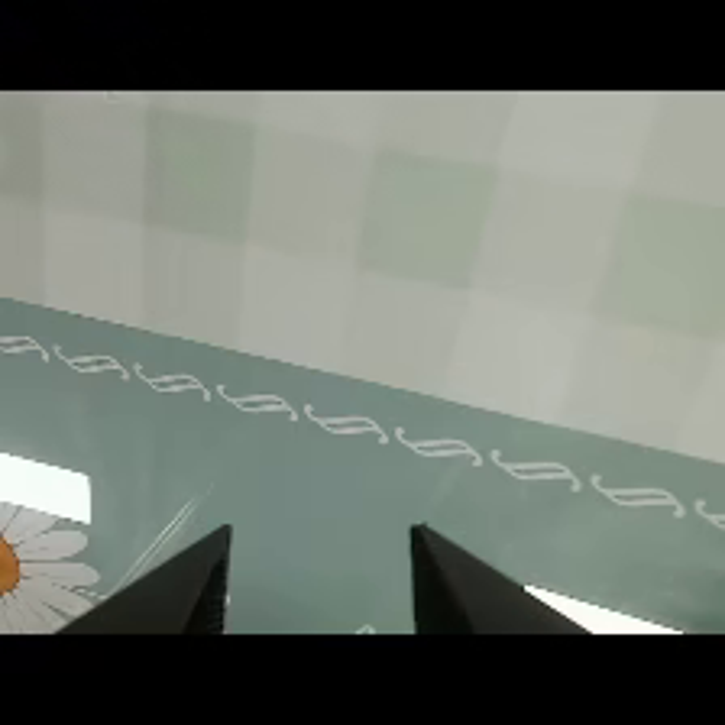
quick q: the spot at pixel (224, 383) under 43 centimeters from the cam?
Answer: yes
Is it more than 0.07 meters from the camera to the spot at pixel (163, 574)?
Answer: yes
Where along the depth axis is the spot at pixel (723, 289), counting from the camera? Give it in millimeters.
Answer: 231 millimeters, roughly.
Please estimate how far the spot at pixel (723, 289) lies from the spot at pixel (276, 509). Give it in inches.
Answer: Estimated: 7.1 inches.
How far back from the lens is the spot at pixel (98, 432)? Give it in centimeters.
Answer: About 31.3 centimeters.
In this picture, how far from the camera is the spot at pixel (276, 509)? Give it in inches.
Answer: Roughly 12.1 inches from the viewpoint.
